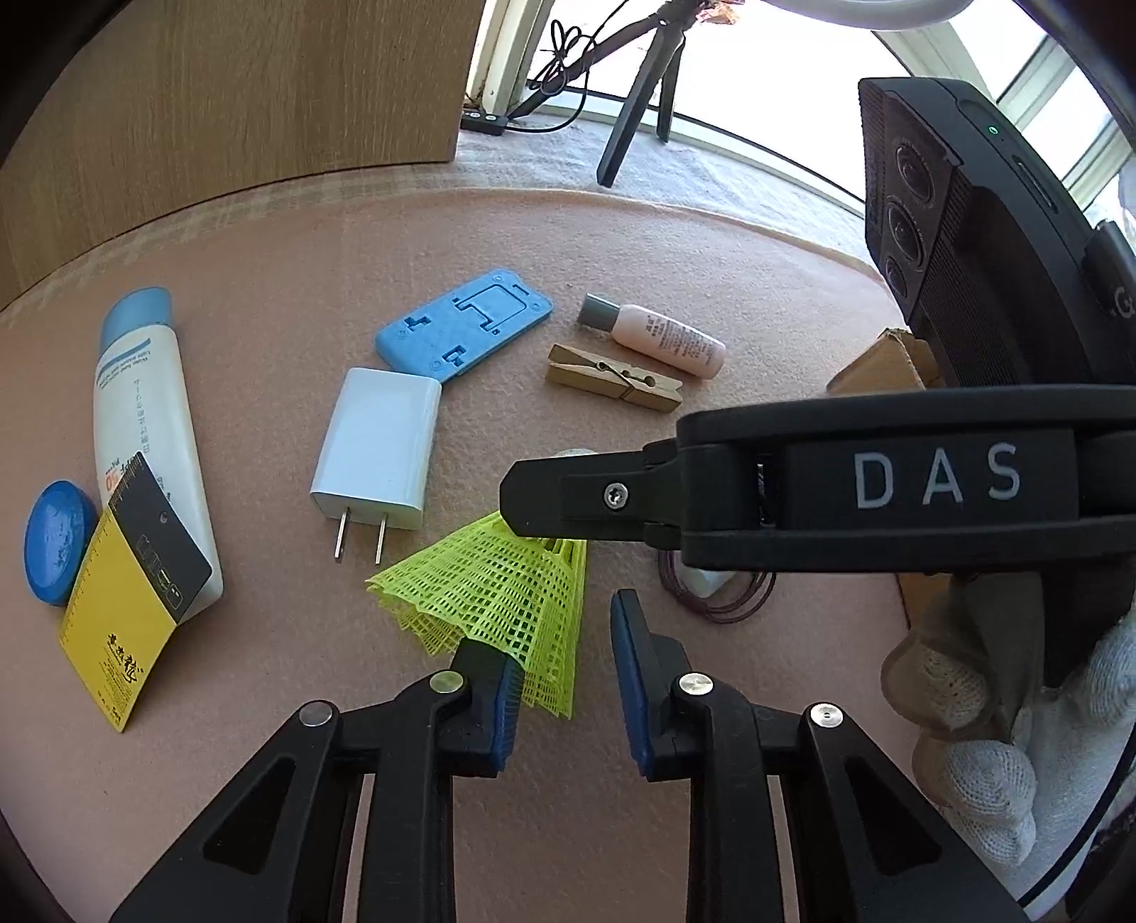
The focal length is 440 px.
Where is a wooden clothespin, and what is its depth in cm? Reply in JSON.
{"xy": [581, 370], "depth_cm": 17.3}
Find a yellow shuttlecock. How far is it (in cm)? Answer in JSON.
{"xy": [487, 584], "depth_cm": 10.9}
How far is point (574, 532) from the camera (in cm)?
10.0
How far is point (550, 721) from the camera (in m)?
0.128
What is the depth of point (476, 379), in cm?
17.0
